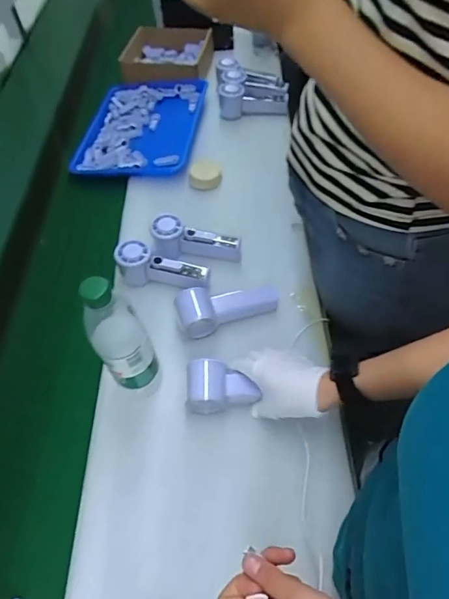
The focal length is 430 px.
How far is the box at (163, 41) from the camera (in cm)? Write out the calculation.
Opposite edges: (118, 57), (212, 57)
Real size ≈ 24.0 cm
Size in the image = 212 − 118 = 94 px
Distance = focal length × real size / size in the image = 430 × 24.0 / 94 = 109.8 cm
